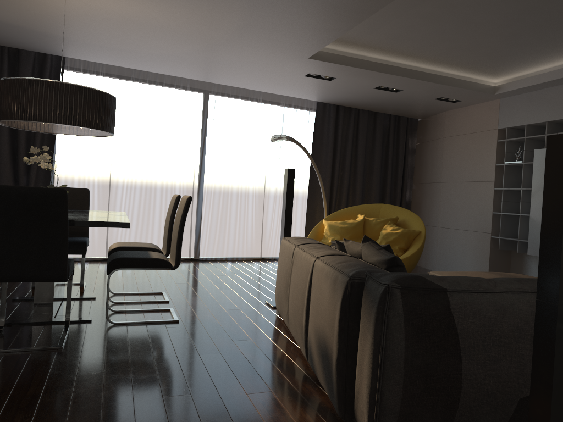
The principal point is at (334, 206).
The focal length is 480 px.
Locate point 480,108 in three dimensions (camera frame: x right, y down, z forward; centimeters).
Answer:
(205, -137, 678)

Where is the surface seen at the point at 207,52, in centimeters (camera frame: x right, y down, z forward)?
(-137, -165, 518)

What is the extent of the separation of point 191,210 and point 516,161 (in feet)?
14.8

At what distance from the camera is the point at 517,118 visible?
20.2ft

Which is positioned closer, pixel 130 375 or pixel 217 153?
pixel 130 375

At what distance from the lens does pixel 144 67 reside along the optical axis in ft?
19.6

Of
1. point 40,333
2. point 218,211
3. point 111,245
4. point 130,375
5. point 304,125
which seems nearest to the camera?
point 130,375

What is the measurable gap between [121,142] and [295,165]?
2583mm

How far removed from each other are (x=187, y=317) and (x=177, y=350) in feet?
2.71

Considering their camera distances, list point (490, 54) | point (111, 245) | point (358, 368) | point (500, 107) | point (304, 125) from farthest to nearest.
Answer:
point (304, 125) → point (500, 107) → point (490, 54) → point (111, 245) → point (358, 368)

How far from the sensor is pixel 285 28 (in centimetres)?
430

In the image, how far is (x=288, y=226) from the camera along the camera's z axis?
4.46 metres

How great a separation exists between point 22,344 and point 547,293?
297cm

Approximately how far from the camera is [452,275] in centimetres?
433

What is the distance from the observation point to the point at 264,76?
604 cm

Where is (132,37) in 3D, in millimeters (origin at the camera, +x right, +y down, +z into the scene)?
(-2023, -1687, 4837)

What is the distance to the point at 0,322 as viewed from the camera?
3182 mm

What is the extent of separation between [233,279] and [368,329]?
3.98 meters

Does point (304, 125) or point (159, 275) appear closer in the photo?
point (159, 275)

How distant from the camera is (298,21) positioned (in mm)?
4105

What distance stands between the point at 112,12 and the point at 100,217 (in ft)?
6.05

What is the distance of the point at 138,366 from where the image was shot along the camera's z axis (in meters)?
2.71

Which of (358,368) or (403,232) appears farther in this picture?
(403,232)
